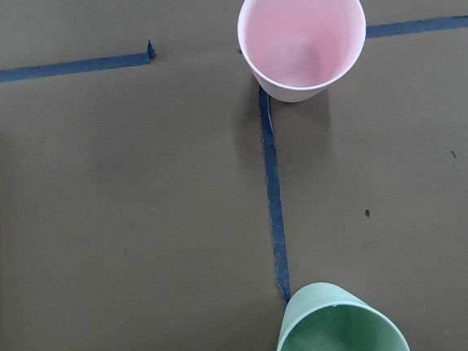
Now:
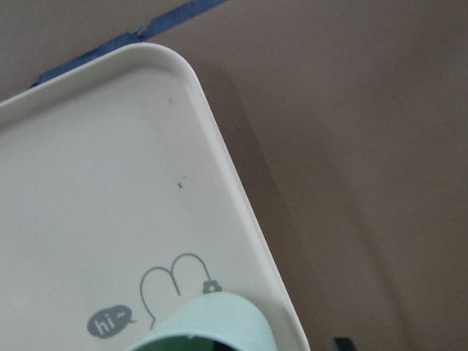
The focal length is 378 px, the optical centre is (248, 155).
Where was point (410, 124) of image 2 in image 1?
[98, 206]
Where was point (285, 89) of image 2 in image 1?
[29, 154]
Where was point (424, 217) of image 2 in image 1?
[83, 270]
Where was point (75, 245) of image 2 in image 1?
out of view
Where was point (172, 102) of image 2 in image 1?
out of view
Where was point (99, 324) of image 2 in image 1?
out of view
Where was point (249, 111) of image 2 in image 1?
[1, 161]
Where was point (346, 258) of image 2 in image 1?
[24, 280]
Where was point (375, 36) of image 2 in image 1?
[99, 139]
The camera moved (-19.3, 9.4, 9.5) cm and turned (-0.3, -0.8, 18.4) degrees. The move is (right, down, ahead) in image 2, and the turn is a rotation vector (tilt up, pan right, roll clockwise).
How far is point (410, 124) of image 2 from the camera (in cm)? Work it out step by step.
Same point in image 1: (98, 206)
Lens distortion: small
With the camera's turn undone = (98, 206) rotated by (0.3, 0.8, -18.4) degrees = (127, 247)
Disparity in x = 127 - 410 = -283 px
Pixels from centre = 127 - 248 = -121 px
Depth = (focal length * move right - pixels from centre * move ahead) / disparity = (378 * (-19.3) - (-121) * 9.5) / (-283) = (-7295.4 - (-1149.5)) / (-283) = -6145.9 / (-283) = 21.7 cm
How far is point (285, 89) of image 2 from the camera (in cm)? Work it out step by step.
Same point in image 1: (29, 154)
Lens distortion: small
With the camera's turn undone = (29, 154) rotated by (0.3, 0.8, -18.4) degrees = (46, 220)
Disparity in x = 46 - 285 = -239 px
Pixels from centre = 46 - 248 = -202 px
Depth = (focal length * move right - pixels from centre * move ahead) / disparity = (378 * (-19.3) - (-202) * 9.5) / (-239) = (-7295.4 - (-1919)) / (-239) = -5376.4 / (-239) = 22.5 cm
